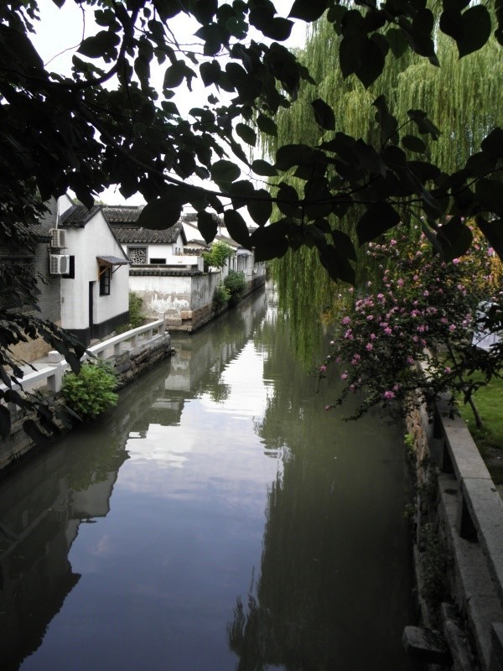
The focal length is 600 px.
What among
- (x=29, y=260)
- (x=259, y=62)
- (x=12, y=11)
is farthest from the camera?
(x=29, y=260)

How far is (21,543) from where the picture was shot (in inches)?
229

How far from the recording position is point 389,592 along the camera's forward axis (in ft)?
16.1

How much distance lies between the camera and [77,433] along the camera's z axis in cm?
898

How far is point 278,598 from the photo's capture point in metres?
4.94

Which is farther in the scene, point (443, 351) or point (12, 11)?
point (443, 351)

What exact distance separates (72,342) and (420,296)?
400cm

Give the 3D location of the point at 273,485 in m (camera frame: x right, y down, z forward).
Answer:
(0.27, 1.80, 7.23)

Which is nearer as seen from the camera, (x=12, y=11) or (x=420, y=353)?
(x=12, y=11)

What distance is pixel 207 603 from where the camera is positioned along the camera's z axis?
15.8ft

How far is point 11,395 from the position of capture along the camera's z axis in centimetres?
204

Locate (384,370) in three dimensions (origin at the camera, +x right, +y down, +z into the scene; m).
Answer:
(1.22, 0.32, 5.54)

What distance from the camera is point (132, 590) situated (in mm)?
4941

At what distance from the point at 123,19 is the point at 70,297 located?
12226 millimetres

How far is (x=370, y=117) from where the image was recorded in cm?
739

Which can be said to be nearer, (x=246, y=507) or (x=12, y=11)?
(x=12, y=11)

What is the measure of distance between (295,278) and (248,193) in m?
7.36

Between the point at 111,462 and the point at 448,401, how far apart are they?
4.59m

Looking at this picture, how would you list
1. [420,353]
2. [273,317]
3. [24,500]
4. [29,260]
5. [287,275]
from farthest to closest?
1. [273,317]
2. [29,260]
3. [287,275]
4. [24,500]
5. [420,353]

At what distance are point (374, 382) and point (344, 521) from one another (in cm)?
169

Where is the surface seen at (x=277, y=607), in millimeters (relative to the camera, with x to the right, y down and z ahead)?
(205, 2182, 4824)

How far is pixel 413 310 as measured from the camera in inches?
217

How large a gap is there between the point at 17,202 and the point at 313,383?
10.5m
